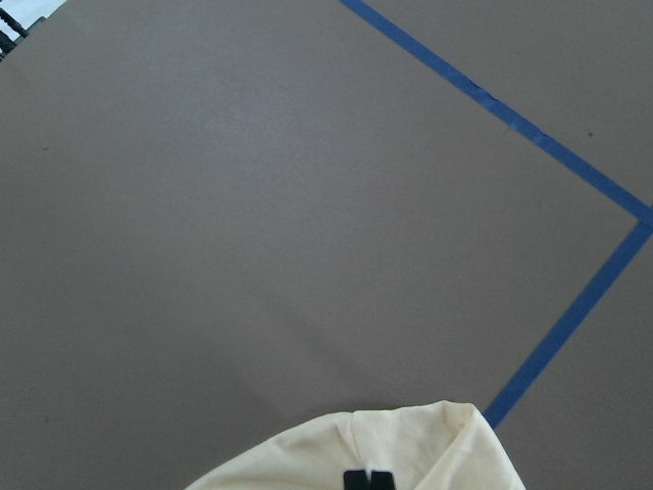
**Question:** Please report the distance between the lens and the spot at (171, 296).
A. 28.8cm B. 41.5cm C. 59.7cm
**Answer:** A. 28.8cm

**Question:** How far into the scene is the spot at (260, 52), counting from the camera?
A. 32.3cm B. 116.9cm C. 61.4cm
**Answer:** A. 32.3cm

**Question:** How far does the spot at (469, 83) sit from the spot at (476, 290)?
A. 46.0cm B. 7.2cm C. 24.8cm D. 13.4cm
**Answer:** D. 13.4cm

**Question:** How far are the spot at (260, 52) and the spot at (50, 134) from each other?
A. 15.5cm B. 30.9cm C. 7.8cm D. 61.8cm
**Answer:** A. 15.5cm

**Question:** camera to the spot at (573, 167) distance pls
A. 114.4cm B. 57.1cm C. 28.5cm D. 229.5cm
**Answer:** C. 28.5cm

